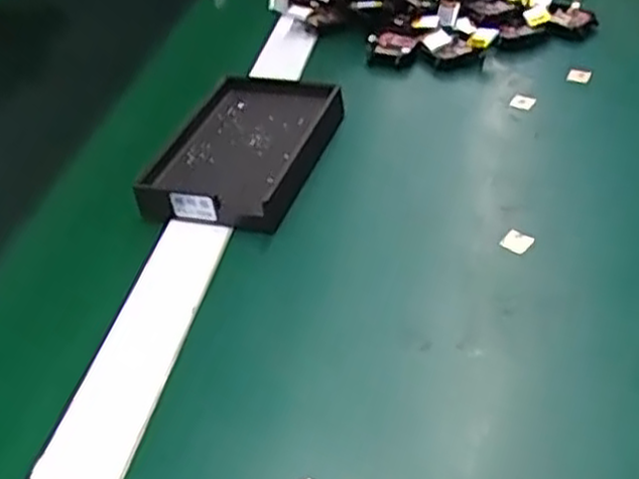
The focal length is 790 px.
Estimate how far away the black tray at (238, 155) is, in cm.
51.7
